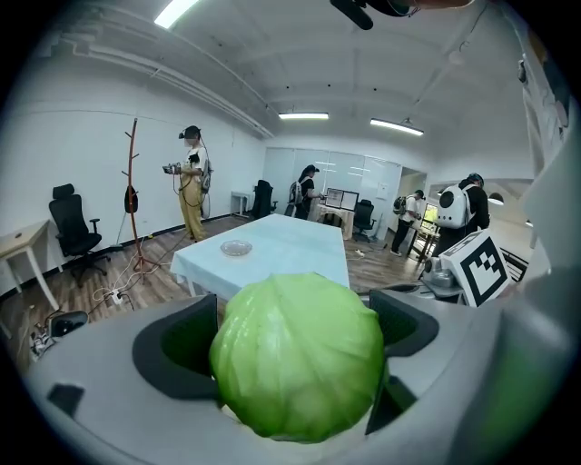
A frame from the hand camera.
Prompt: What's the depth to the surface at x=268, y=222 (m)?
Response: The camera depth at the surface at x=268, y=222 is 1.31 m.

Prompt: Distance from camera: which is greater, the surface at x=410, y=246 or the surface at x=253, y=178?
Response: In terms of distance to the camera, between the surface at x=410, y=246 and the surface at x=253, y=178 the larger belongs to the surface at x=253, y=178.

Prompt: Which is the far one, the surface at x=363, y=272 or the surface at x=264, y=111?
Response: Comparing the surface at x=363, y=272 with the surface at x=264, y=111, the object at greater depth is the surface at x=264, y=111.

